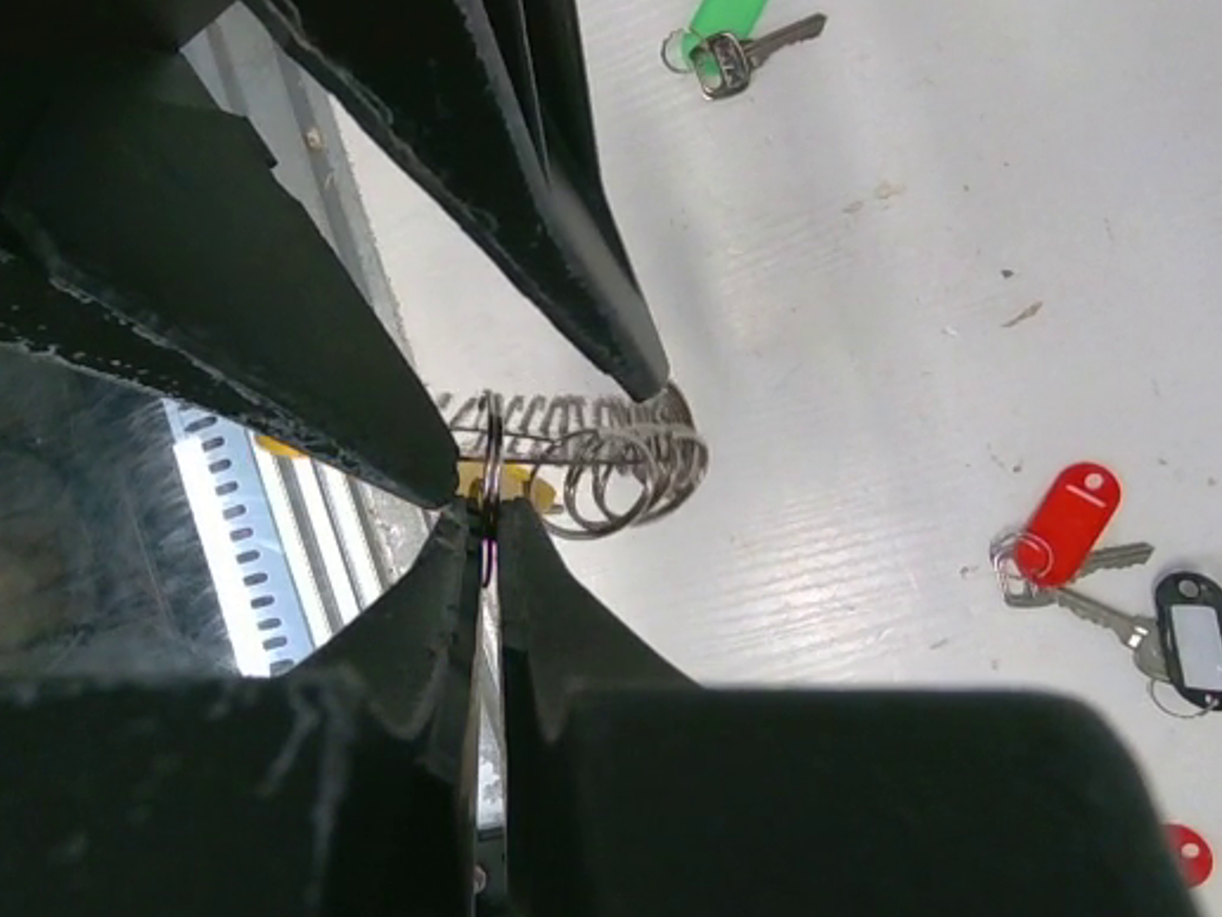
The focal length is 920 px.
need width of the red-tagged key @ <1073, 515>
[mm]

Around 22 mm across.

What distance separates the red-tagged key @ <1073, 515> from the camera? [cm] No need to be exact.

Roughly 34 cm from the viewpoint.

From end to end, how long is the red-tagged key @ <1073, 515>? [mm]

Best guess, 49 mm.

